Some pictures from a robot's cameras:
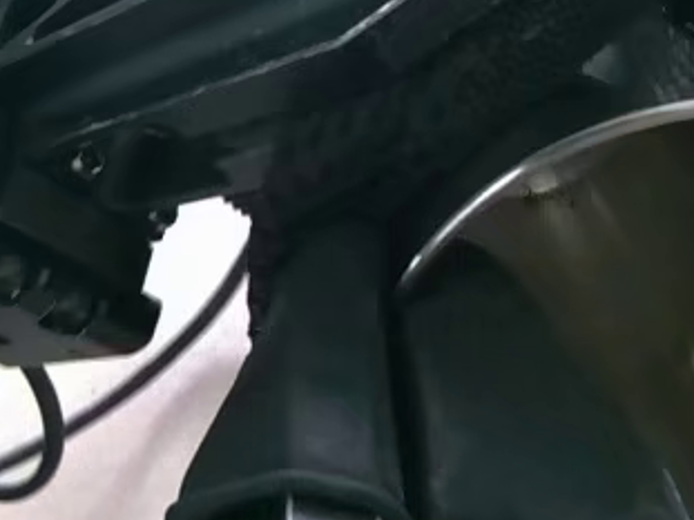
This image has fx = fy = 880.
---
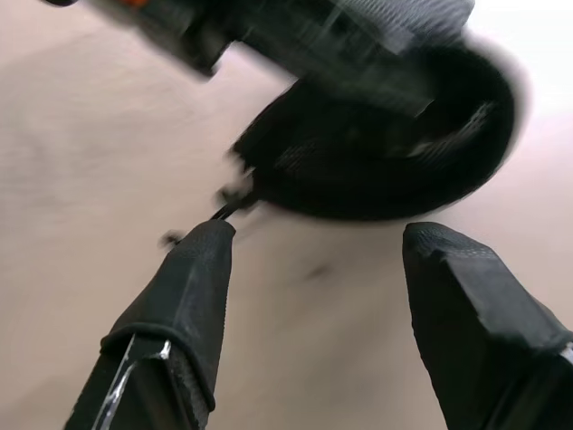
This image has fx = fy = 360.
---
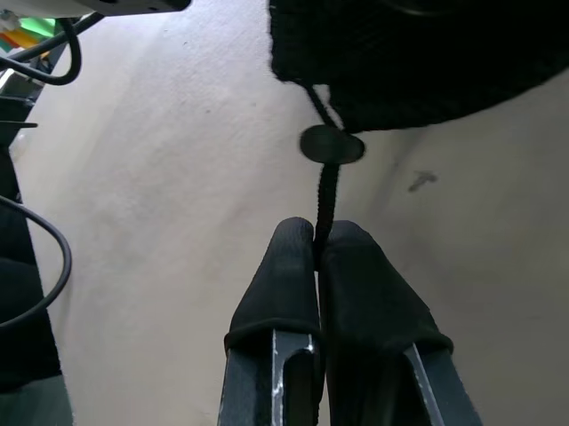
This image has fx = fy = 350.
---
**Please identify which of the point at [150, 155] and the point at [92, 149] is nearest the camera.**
The point at [150, 155]

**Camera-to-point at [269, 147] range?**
148 mm

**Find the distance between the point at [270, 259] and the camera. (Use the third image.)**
75 mm

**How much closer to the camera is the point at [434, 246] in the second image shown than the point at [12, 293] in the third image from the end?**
22 mm

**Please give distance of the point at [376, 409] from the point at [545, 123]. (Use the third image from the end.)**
31 mm

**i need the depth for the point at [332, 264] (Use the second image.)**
125 mm

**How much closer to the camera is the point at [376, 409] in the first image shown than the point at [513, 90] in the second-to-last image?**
56 mm

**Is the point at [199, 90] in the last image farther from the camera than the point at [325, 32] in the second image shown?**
Yep

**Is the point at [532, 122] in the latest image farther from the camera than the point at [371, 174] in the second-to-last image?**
Nope

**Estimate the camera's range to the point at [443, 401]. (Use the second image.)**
71 mm

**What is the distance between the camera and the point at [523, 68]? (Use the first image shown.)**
76 mm

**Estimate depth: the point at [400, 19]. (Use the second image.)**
101 mm

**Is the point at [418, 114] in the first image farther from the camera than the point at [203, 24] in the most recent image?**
Nope

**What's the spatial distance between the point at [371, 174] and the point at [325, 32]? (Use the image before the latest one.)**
52 mm

